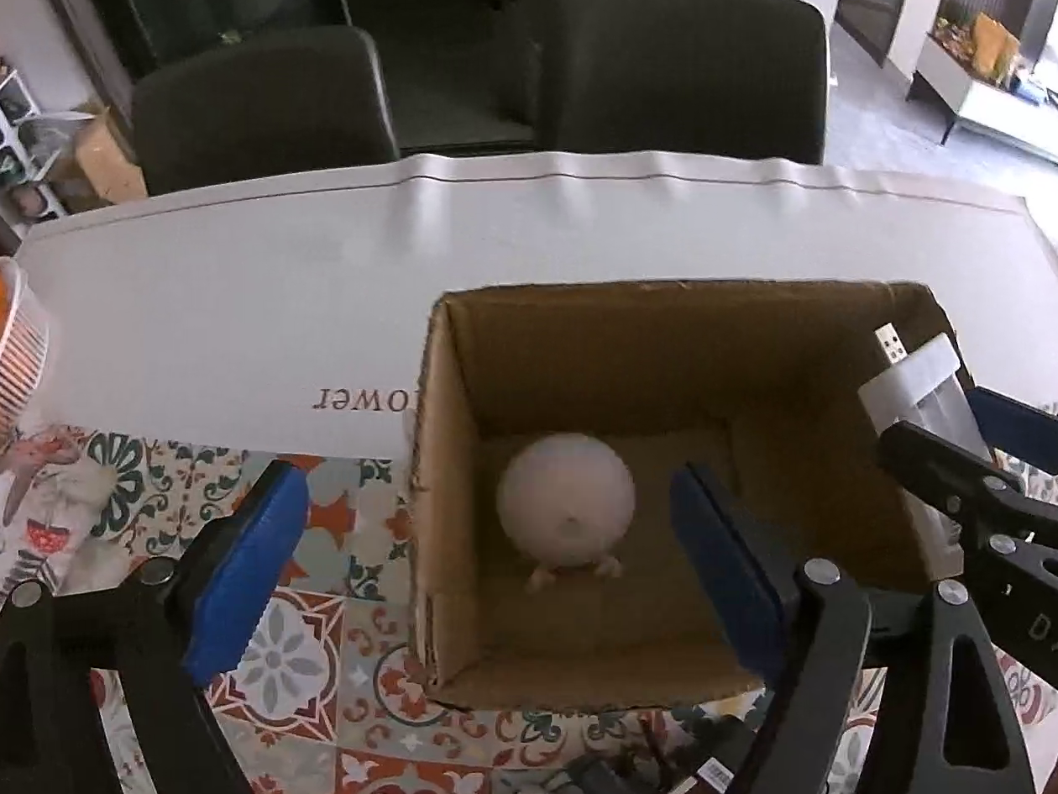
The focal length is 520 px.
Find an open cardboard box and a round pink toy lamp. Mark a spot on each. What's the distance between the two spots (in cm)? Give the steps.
Open cardboard box: at (814, 346), depth ≈ 22.5 cm
Round pink toy lamp: at (566, 503), depth ≈ 25.0 cm
Difference across the image ≈ 14.9 cm
Depth difference = 25.0 − 22.5 = 2.5 cm
Total distance = √(difference across the image² + depth difference²) = √(14.9² + 2.5²) = 15.1 cm
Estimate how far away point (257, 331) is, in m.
0.395
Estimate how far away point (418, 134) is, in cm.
167.5
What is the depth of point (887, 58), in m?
1.830
